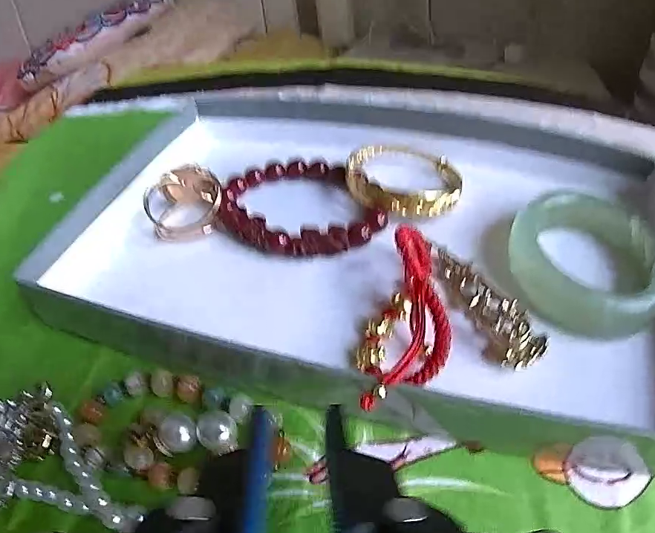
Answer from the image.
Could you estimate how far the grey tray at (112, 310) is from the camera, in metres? It's 0.152 m away.
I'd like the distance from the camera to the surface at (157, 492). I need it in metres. It's about 0.132 m away.
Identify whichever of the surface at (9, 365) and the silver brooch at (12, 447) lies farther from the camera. The surface at (9, 365), by depth.
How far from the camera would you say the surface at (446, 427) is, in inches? It's about 5.3 in away.
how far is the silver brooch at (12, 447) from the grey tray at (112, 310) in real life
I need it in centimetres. Looks like 6.9 cm.
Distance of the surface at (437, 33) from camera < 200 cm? Yes
